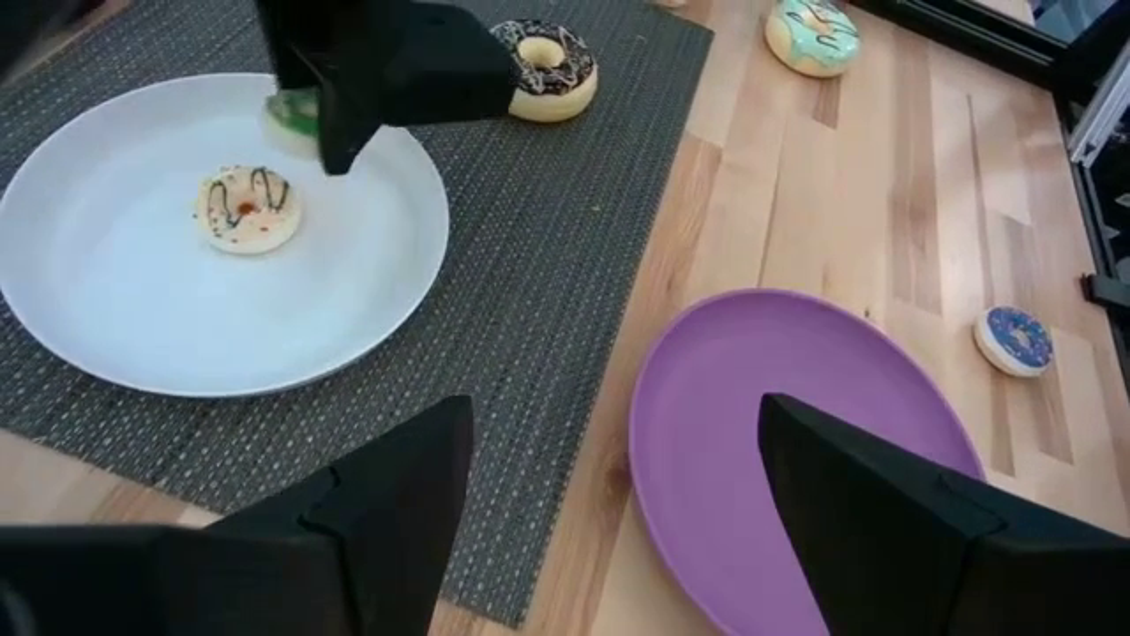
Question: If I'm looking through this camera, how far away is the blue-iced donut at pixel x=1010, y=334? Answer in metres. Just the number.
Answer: 0.371

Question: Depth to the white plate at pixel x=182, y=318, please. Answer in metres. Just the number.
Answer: 0.261

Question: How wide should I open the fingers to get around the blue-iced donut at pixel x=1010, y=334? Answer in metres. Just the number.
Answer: 0.051

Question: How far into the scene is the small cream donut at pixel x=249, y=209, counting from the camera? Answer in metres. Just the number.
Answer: 0.276

